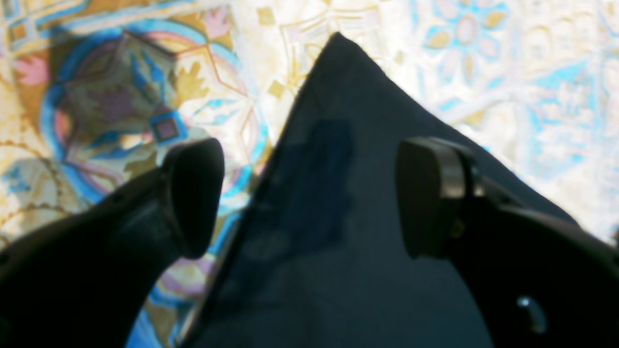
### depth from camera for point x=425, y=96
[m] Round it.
Around 0.17 m.

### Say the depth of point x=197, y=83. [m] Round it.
It's about 0.13 m away.

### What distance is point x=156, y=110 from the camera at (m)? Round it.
That's 0.13 m.

